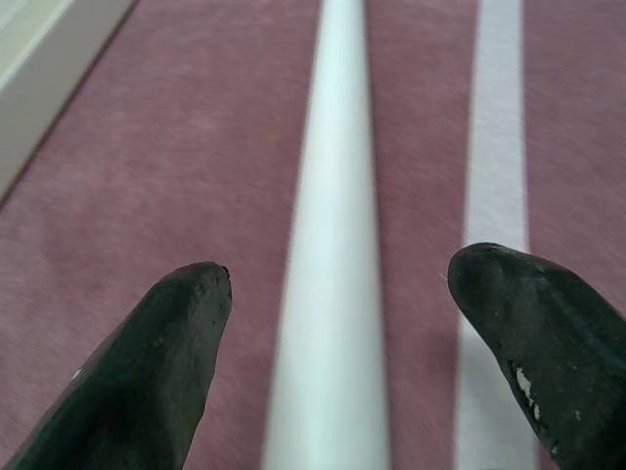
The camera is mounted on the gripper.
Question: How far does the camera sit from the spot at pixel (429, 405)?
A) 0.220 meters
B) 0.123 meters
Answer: B)

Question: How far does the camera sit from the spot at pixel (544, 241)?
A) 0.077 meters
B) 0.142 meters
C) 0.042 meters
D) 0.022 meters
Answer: B)

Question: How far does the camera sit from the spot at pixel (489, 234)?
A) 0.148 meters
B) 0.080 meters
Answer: A)

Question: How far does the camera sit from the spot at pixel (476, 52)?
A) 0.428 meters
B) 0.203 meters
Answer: B)

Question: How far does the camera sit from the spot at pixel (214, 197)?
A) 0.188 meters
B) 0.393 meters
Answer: A)

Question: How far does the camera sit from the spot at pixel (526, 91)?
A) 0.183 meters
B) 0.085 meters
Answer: A)

